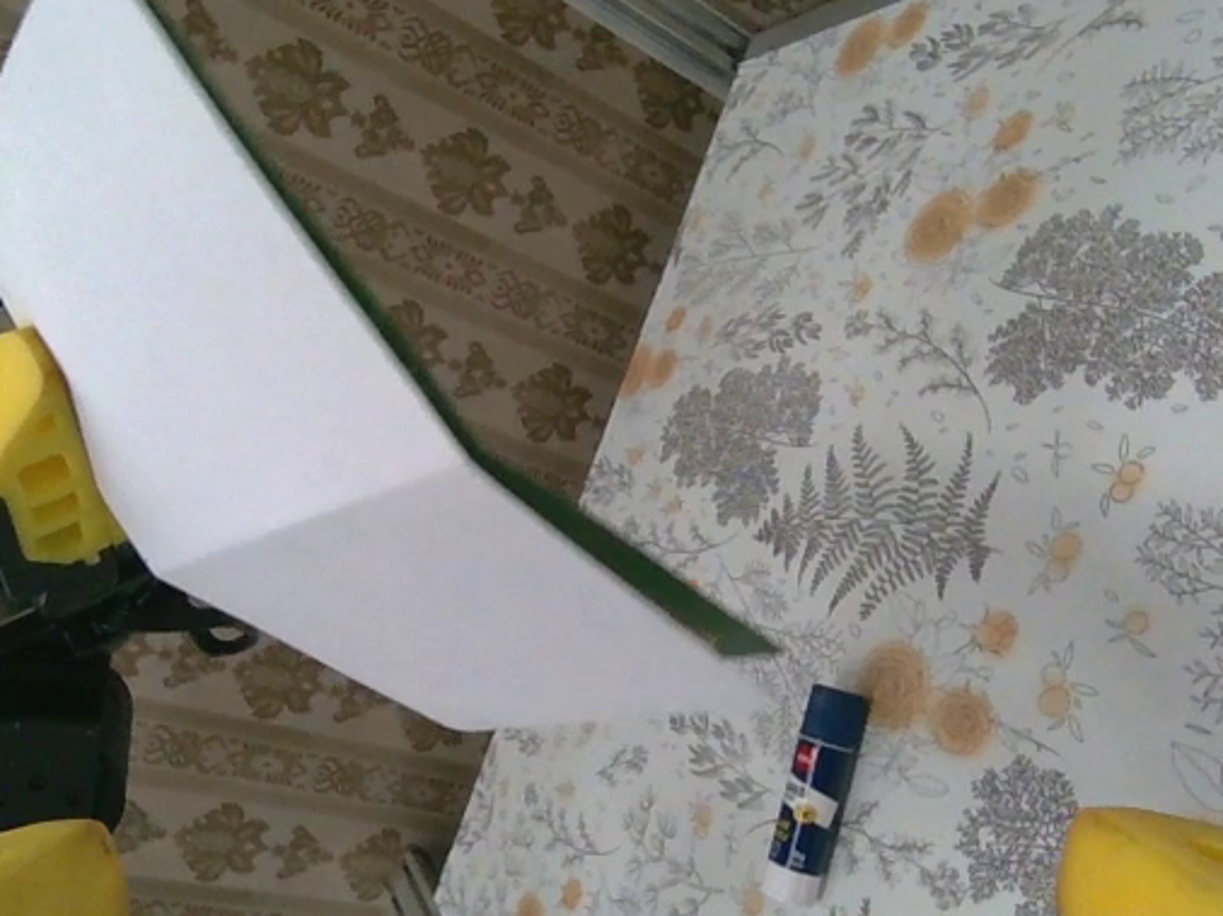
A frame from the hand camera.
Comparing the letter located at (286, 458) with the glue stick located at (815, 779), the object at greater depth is the glue stick.
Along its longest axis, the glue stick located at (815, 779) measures 96mm.
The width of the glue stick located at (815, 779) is 28mm.
